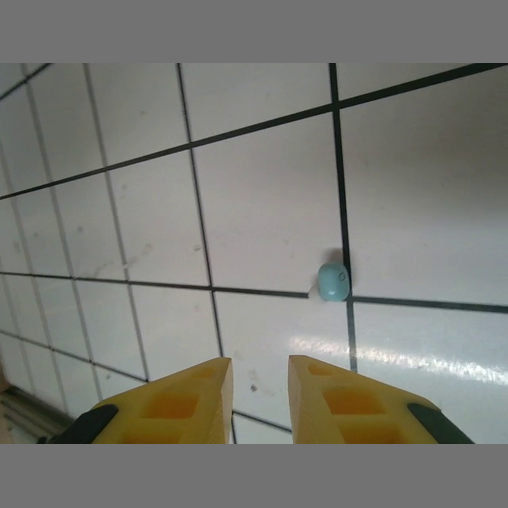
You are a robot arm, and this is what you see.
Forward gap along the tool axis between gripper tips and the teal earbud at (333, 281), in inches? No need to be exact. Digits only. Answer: 3
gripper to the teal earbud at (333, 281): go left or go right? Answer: right
